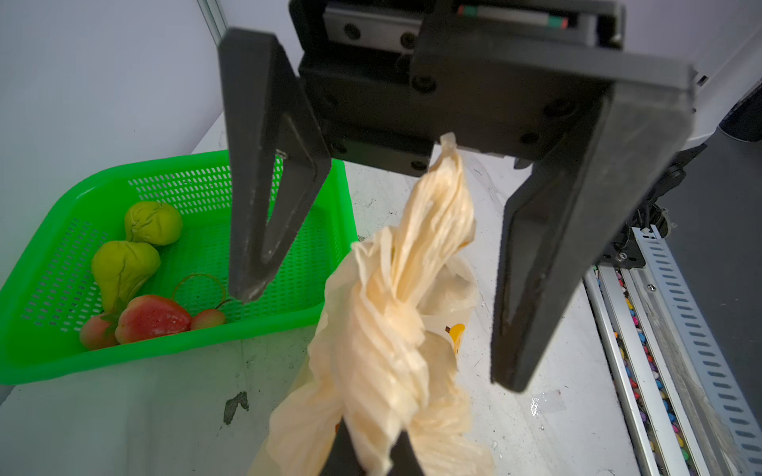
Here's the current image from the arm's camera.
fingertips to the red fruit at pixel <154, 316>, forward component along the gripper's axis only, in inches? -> 7.2 in
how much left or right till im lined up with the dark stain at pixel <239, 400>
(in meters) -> 0.154 m left
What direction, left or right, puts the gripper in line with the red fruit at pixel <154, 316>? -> left
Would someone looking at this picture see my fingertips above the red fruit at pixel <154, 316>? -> no
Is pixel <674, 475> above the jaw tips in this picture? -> no
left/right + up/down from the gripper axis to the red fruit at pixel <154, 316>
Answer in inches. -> 10.0 in left, 5.3 in down
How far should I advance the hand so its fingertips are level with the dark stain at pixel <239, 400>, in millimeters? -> 137 mm
